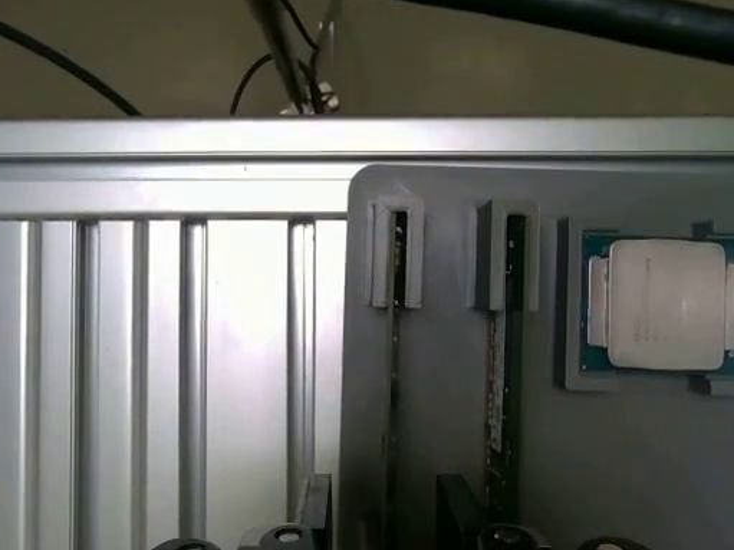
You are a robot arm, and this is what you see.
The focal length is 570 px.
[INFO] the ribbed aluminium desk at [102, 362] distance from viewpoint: 8in
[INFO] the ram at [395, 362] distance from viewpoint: 8in
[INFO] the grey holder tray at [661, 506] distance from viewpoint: 8in
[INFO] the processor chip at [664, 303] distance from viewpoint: 7in
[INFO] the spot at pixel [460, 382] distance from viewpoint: 8in
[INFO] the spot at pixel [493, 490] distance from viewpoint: 7in
